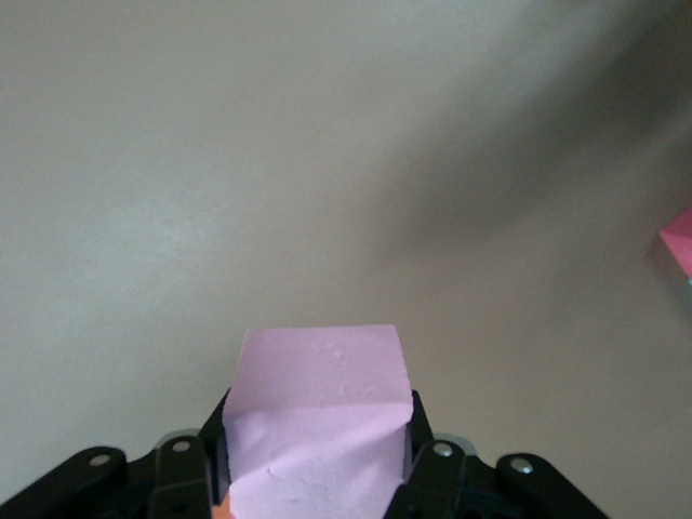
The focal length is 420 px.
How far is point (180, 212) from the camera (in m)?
0.344
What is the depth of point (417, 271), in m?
0.374
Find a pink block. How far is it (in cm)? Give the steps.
Pixel: (318, 410)
Opposite edges: (224, 422), (407, 422)
Span in pixels = 407 - 224 = 183 px
Actual span: about 5.6 cm
Distance = focal length * actual span / span in pixels = 420 * 5.6 / 183 = 12.9 cm
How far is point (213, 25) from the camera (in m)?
0.308
